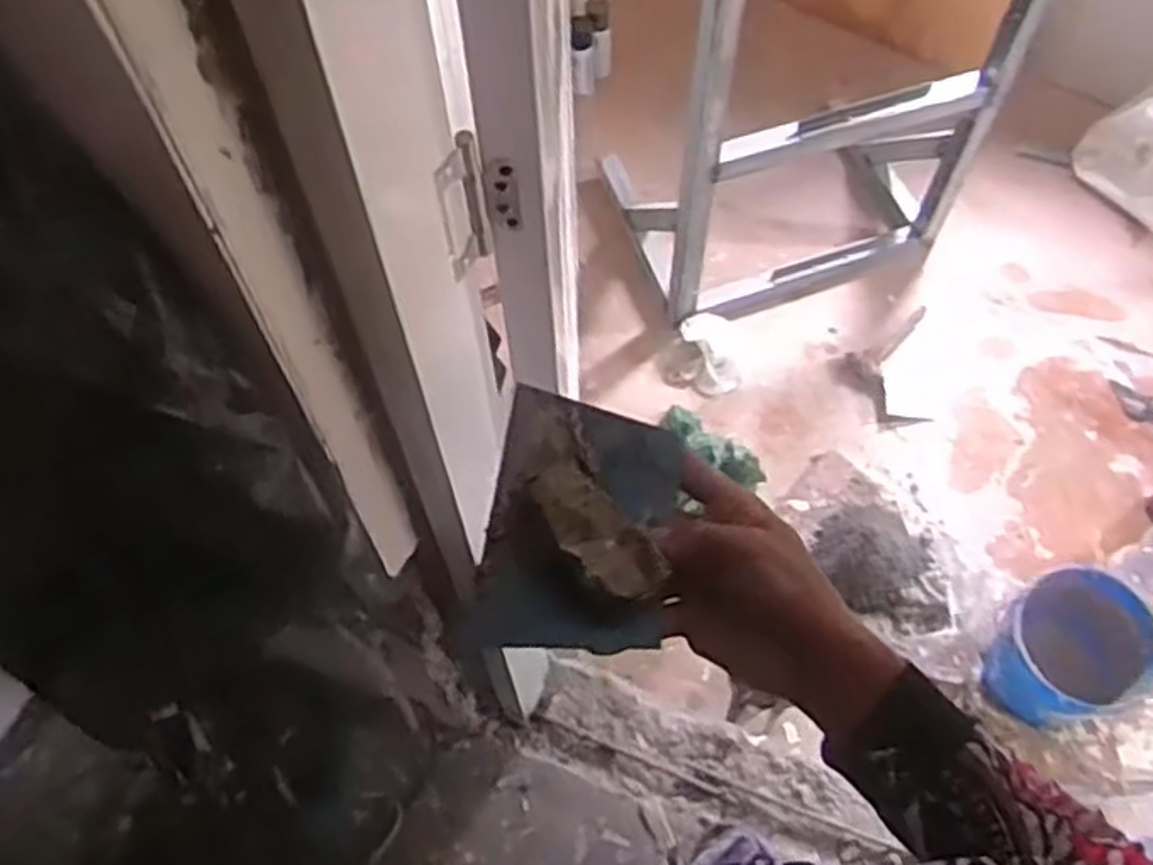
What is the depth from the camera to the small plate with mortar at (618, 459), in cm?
50.5
